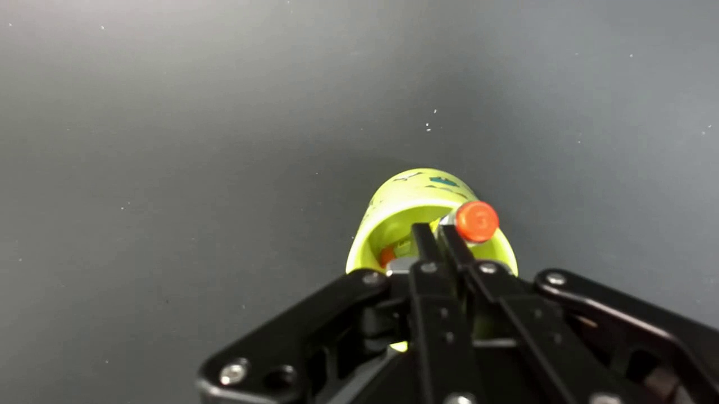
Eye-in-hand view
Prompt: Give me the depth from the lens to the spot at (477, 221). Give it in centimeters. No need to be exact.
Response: The camera is 16 cm from the spot at (477, 221).

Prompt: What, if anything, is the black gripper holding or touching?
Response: The gripper appears to be holding a small object with a round orange-red top.

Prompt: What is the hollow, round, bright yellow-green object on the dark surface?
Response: A cup or mug

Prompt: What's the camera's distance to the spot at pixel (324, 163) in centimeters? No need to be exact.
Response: Approximately 30 cm.

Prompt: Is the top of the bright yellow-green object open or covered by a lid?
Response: Open

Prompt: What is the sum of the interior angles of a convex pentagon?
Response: The interior angles of a convex pentagon add up to 540 degrees.

